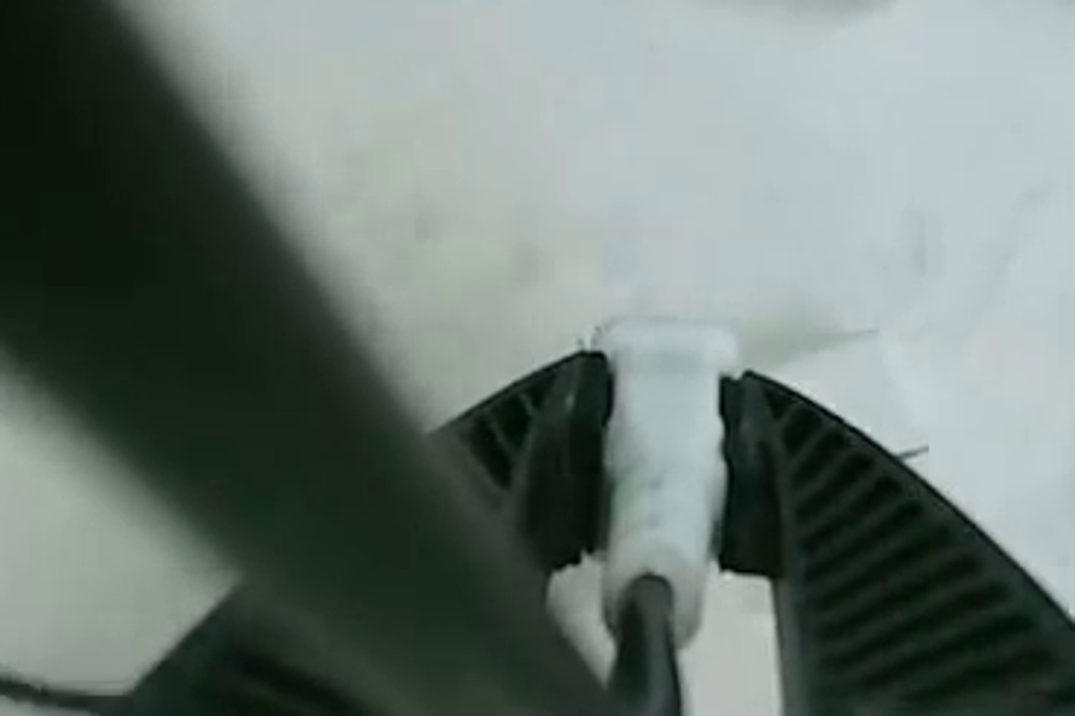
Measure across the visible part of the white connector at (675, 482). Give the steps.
Real size ≈ 1.0 cm
Endpoints: (605, 476), (724, 487)
Size in the image = sqrt((724 - 605)^2 + (487 - 476)^2) = 120 px
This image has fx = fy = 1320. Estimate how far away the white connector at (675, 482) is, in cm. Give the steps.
Distance = focal length * real size / size in the image = 1320 * 1.0 / 120 = 11.0 cm
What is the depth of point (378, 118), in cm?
27.9
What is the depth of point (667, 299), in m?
0.252
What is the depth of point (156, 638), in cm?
22.7
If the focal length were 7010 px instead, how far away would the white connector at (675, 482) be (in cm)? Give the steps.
Distance = focal length * real size / size in the image = 7010 * 1.0 / 120 = 58.4 cm
